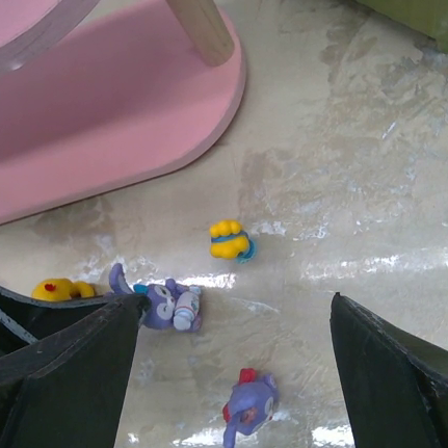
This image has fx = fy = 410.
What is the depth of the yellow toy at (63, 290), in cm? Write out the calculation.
True size ≈ 5.0 cm
Edges: (34, 290), (93, 290)
Size in pixels = 93 − 34 = 59 px
Distance from the camera = focal length × true size ÷ size in pixels = 410 × 5.0 ÷ 59 = 34.7 cm
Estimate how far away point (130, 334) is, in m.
0.142
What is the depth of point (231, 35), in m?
0.346
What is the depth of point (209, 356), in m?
0.340
